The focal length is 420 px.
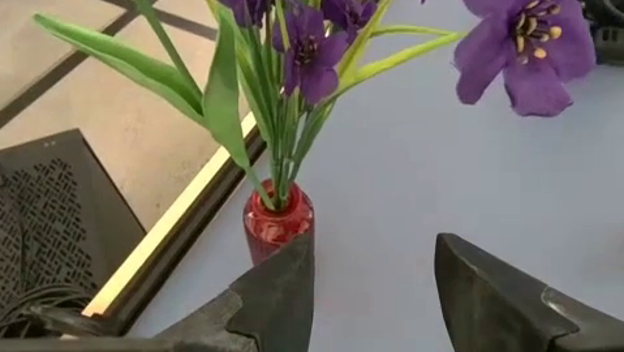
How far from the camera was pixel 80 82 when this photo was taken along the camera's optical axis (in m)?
1.761

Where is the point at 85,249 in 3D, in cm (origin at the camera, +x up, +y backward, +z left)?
(-12.3, -71.9, 37.6)

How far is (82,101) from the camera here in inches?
67.05

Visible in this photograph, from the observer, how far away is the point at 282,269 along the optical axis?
0.275ft

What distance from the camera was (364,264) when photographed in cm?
41.0

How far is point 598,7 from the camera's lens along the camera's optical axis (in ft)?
1.553

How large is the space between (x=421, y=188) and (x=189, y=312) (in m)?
0.267

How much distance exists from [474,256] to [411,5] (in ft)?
2.129

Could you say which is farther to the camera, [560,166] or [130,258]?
[560,166]

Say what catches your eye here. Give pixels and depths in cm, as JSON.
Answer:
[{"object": "red vase", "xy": [278, 220], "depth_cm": 29.6}]

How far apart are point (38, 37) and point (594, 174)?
219.5cm

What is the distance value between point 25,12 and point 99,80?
24.86 inches

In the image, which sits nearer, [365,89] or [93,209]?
[365,89]

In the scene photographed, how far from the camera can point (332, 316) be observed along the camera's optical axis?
38.1 centimetres

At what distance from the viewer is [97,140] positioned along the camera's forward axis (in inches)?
62.59

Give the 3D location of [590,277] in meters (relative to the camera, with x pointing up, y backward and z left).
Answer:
(-0.101, -0.402, -0.279)

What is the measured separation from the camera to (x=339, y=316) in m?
0.381
